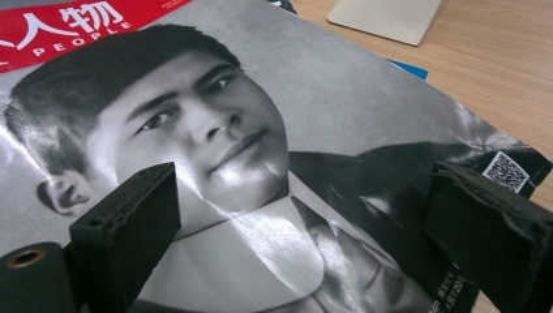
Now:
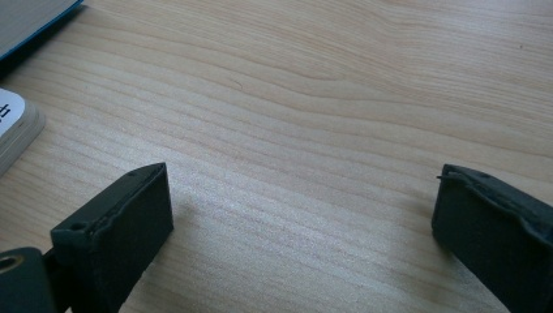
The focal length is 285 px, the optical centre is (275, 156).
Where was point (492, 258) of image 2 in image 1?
on the gripper
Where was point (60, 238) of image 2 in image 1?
on the gripper
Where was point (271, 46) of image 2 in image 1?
out of view
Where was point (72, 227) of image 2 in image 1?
on the gripper
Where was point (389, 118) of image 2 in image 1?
out of view
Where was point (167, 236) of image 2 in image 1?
on the gripper
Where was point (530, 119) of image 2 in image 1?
out of view
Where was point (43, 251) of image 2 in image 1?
on the gripper
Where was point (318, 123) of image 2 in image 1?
out of view
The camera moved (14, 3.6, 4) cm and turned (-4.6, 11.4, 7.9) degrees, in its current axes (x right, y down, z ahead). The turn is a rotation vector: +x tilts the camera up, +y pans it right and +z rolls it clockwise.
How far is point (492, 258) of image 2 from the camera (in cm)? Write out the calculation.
Match in image 1: it moves with the camera, so can't triangulate
Depth by eye ≈ 6.5 cm
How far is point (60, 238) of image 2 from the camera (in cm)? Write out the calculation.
Match in image 1: it moves with the camera, so can't triangulate
Depth by eye ≈ 5.2 cm
